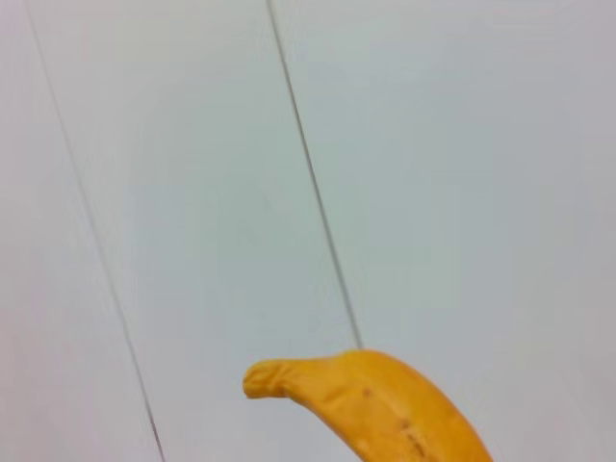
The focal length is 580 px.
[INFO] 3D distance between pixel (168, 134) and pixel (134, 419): 15.9in
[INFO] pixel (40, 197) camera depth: 30.2in
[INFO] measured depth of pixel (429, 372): 18.1in
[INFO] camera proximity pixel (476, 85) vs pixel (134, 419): Pixel (476, 85)
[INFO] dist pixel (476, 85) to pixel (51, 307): 27.5in
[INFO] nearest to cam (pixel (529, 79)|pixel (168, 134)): Pixel (529, 79)
